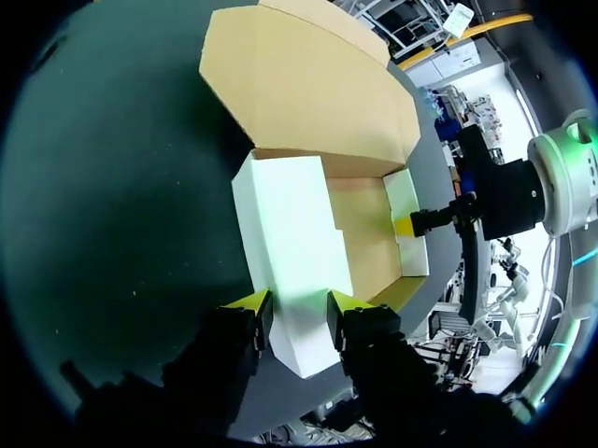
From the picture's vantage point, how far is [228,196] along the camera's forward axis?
5.13 inches

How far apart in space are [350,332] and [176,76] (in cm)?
22.0

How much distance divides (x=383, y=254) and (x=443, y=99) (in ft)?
15.666

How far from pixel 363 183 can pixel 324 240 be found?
120 mm

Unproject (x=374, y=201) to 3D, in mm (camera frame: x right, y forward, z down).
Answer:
(85, 216, -21)

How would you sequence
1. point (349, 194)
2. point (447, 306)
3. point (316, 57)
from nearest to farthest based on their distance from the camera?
1. point (316, 57)
2. point (349, 194)
3. point (447, 306)

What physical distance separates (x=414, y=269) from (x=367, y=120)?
183 millimetres

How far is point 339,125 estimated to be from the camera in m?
0.134

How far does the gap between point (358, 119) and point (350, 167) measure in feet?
0.146

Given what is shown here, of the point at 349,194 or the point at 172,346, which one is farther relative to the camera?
the point at 349,194

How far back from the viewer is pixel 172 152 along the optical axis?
11.1 cm

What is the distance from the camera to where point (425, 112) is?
1.568 ft

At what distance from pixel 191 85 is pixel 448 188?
61.8cm

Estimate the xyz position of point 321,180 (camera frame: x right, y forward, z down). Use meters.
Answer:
(0.013, 0.120, -0.024)

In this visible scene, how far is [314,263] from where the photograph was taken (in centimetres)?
11.2

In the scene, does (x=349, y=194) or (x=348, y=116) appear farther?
(x=349, y=194)

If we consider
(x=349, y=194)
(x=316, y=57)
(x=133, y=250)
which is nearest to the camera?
(x=133, y=250)

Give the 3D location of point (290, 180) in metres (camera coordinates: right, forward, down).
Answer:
(-0.006, 0.110, -0.022)

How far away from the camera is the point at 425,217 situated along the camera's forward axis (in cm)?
18.4

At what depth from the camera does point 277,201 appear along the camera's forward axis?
0.346 ft

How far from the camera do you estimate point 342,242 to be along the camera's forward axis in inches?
4.86

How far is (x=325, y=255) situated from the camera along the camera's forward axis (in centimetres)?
11.7

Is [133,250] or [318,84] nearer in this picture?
[133,250]
